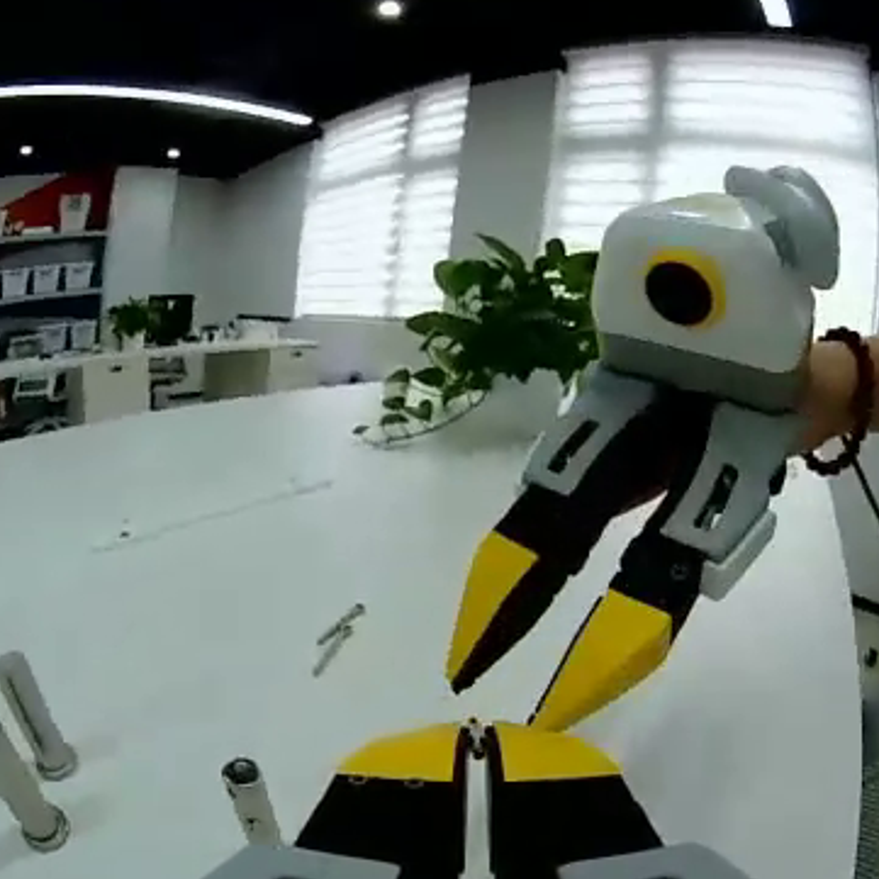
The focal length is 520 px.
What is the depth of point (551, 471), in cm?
17.0
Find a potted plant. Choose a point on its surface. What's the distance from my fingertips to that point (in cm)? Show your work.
Where the fingertips would meet: pixel (481, 739), depth: about 11.6 cm
Potted plant: pixel (517, 320), depth: about 79.2 cm
Forward = object depth - fingertip depth = 79.2 - 11.6 = 67.6 cm
Right of the fingertips: about 7.7 cm
Down from the fingertips: about -34.6 cm
Distance = sqrt(forward^2 + right^2 + down^2) = sqrt(67.6^2 + 7.7^2 + (-34.6)^2) = 76.3 cm
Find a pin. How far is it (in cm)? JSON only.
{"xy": [242, 775], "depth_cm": 13.7}
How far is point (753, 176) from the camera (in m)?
0.129
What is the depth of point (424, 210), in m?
3.084
